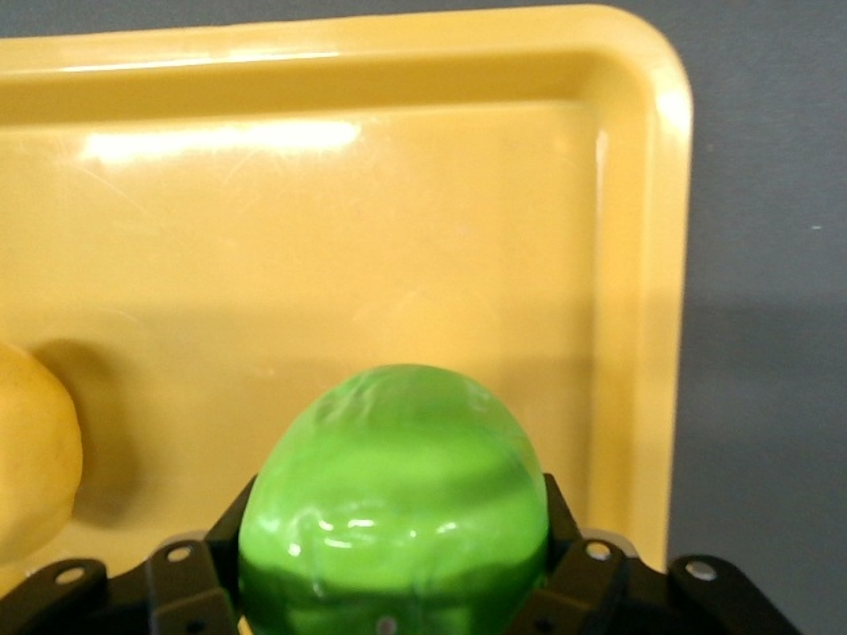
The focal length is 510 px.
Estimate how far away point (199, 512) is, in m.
0.245
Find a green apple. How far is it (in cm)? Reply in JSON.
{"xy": [395, 516], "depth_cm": 10.5}
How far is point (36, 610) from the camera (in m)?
0.092
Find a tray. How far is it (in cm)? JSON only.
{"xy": [254, 212], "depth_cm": 21.3}
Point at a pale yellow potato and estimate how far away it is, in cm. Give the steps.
Pixel: (40, 430)
Endpoints: (41, 364), (41, 545)
Span in the image = 545 - 364 = 181 px
True span ≈ 7.5 cm
Distance = focal length * true span / span in the image = 510 * 7.5 / 181 = 21.1 cm
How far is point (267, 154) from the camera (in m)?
0.208
